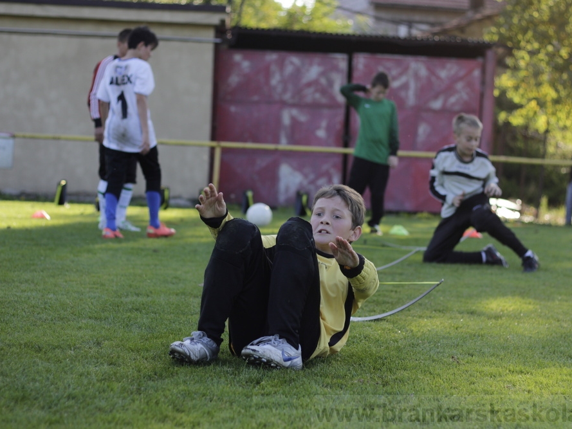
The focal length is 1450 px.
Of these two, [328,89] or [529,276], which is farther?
[328,89]

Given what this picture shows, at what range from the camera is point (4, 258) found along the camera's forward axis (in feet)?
36.8

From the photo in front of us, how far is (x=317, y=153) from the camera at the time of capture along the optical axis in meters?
28.9

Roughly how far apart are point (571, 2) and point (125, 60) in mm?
19840

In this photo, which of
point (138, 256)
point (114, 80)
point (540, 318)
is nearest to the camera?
point (540, 318)

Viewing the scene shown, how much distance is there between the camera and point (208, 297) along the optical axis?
5932 mm

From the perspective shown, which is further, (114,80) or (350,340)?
(114,80)

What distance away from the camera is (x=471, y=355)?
22.7 feet

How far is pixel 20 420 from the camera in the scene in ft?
14.7

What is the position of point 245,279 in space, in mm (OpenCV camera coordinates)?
(-169, 271, 6068)

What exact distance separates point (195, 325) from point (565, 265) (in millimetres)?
7642

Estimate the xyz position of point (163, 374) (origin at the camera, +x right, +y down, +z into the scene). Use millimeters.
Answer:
(-480, 624, 5687)

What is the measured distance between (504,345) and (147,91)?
788cm

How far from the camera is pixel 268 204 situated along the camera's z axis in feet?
93.7

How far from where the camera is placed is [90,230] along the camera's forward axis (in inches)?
629

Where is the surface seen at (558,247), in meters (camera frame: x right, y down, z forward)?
(3.36, 0.41, 17.90)

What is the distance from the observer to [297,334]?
6.10m

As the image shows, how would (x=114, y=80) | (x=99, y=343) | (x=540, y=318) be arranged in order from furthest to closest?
(x=114, y=80) > (x=540, y=318) > (x=99, y=343)

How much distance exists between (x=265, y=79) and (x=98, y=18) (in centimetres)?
351

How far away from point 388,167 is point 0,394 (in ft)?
48.6

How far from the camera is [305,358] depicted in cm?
628

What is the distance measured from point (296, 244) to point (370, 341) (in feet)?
5.25

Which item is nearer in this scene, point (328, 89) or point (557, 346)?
point (557, 346)
